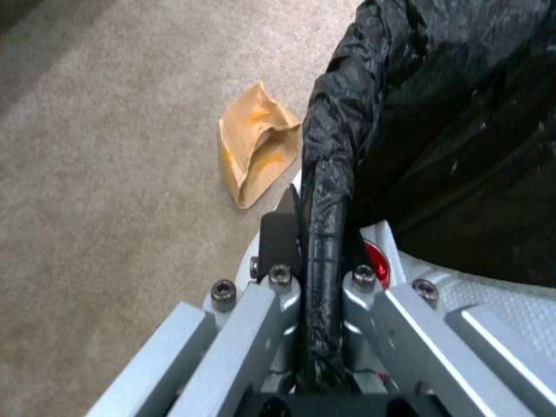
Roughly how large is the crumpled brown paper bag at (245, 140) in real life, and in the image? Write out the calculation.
Physical size ≈ 13.9 cm
Edge pixels: (221, 117), (281, 175)
Size in the image = √((281 − 221)² + (175 − 117)²) = 83 px
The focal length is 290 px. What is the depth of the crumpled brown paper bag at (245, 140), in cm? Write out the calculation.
Depth = focal length × physical size / size in the image = 290 × 13.9 / 83 = 48.6 cm
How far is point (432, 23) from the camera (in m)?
0.131
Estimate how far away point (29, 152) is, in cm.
47.7
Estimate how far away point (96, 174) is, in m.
0.480
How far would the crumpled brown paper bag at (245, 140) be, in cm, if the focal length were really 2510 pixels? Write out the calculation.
Depth = focal length × physical size / size in the image = 2510 × 13.9 / 83 = 420.3 cm
